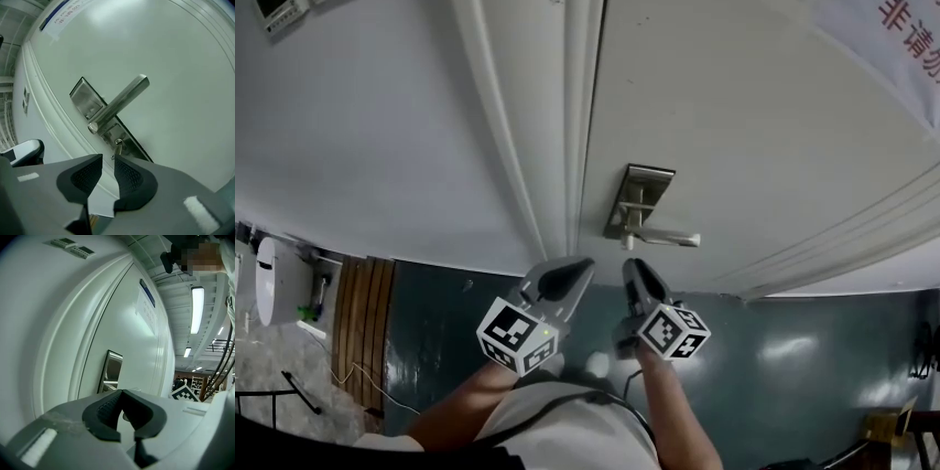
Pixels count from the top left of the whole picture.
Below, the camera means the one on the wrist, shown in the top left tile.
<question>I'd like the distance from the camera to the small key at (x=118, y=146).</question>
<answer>I'd say 17.7 centimetres.</answer>
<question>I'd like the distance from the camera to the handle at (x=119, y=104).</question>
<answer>I'd say 11.1 centimetres.</answer>
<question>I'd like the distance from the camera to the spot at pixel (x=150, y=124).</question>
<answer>I'd say 16.0 centimetres.</answer>
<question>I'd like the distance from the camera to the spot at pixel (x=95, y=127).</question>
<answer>I'd say 13.0 centimetres.</answer>
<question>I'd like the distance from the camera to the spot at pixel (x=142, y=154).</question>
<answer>I'd say 16.9 centimetres.</answer>
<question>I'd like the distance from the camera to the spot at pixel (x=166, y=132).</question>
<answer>I'd say 15.5 centimetres.</answer>
